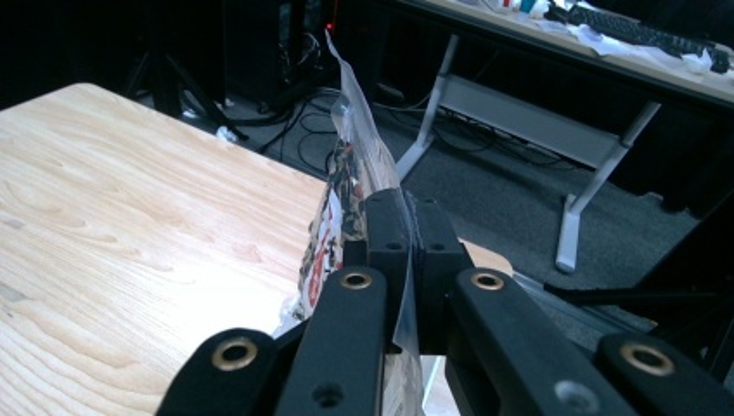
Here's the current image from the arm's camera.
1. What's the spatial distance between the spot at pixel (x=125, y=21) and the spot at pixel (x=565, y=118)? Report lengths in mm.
Approximately 1664 mm.
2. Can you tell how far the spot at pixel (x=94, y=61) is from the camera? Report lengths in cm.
Approximately 130.4 cm.
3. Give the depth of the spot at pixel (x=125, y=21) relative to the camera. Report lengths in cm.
Approximately 134.8 cm.
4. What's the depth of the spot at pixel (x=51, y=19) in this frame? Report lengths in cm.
Approximately 116.0 cm.
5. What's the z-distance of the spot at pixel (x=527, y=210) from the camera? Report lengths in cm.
Approximately 157.9 cm.
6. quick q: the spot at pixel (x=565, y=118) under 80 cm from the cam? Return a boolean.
False
